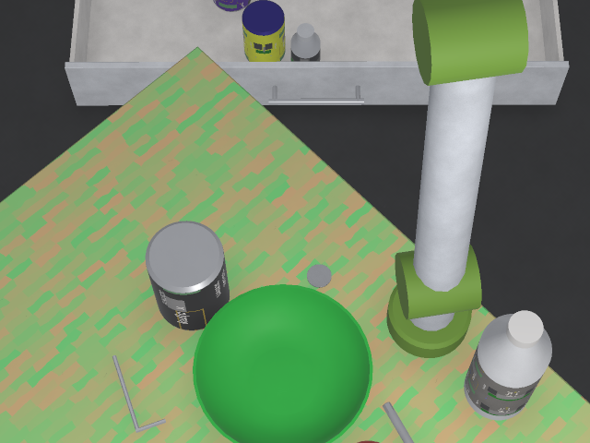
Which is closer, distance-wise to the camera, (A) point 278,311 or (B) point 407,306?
(B) point 407,306

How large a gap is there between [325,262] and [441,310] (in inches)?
6.97

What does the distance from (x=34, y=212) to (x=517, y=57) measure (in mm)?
626

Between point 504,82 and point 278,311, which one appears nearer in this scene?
point 278,311

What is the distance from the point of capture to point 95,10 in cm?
225.3

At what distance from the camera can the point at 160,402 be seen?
3.937 feet

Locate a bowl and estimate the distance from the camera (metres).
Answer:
(282, 367), 1.210 metres

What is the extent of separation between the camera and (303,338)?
122.2cm

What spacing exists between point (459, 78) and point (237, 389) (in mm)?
466

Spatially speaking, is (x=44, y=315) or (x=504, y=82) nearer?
(x=44, y=315)

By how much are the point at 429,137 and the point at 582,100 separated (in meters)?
1.315

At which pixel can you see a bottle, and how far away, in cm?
[507, 365], 107.2 cm

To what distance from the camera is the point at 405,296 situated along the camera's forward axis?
1125mm

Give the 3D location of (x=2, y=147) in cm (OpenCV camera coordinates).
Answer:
(-51.5, -13.1, 215.2)

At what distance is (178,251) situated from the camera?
1148mm

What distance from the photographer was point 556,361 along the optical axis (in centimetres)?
197.8

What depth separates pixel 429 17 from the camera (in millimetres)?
833

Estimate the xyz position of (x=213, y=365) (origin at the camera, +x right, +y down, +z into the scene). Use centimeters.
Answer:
(-8.0, 14.1, 119.5)

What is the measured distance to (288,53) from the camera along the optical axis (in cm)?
221.2
